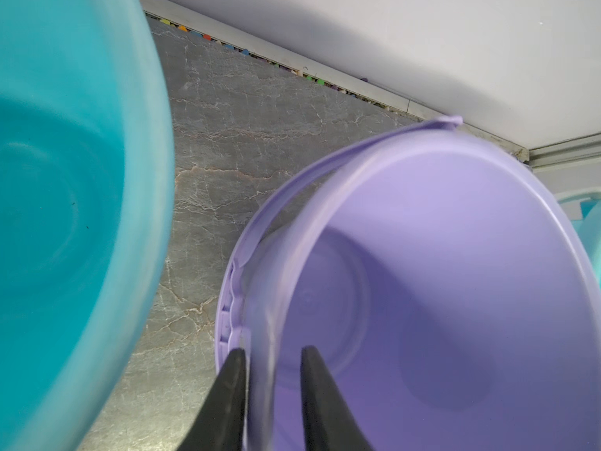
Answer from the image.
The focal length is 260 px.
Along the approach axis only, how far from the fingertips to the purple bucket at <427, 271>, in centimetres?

7.9

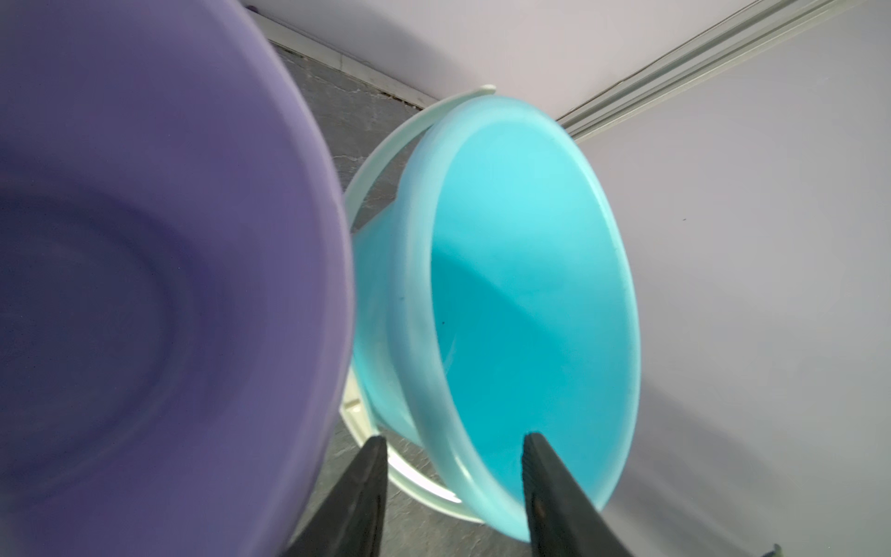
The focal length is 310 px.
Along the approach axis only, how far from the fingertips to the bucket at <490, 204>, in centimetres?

14.7

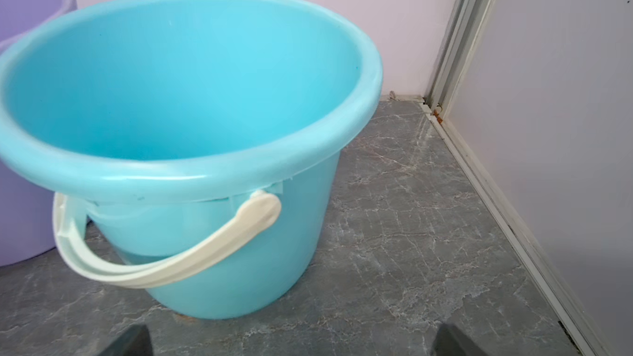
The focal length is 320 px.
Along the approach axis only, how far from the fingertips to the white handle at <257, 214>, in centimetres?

4.8

